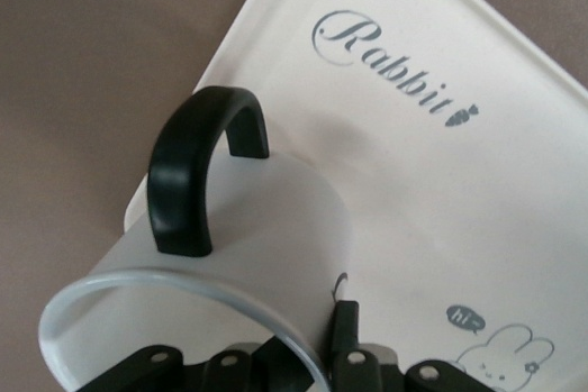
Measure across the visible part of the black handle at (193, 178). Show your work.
Actual span: about 5.4 cm
Edge pixels: (155, 242), (246, 90)
Apparent span = sqrt((246 - 155)^2 + (242 - 90)^2) = 177 px
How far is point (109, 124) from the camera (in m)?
0.226
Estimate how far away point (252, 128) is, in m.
0.160
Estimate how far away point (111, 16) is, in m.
0.203
